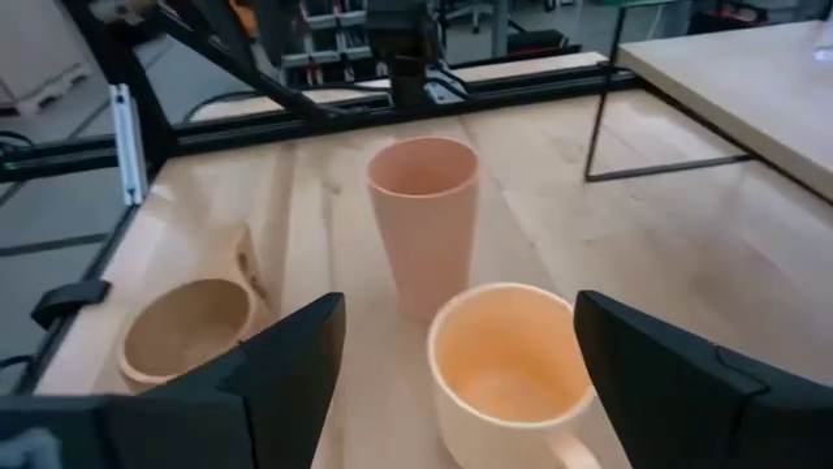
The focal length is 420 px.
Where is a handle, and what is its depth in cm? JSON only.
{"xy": [570, 451], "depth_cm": 18.3}
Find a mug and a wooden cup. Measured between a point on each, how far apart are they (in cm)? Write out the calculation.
Mug: pixel (513, 386), depth ≈ 27.8 cm
Wooden cup: pixel (423, 170), depth ≈ 31.4 cm
Offset across the image ≈ 16.0 cm
Depth offset = 31.4 - 27.8 = 3.6 cm
Distance = √(offset across the image² + depth offset²) = √(16.0² + 3.6²) = 16.4 cm
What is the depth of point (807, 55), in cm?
33.0
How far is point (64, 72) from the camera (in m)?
3.343
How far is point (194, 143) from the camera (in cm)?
59.3
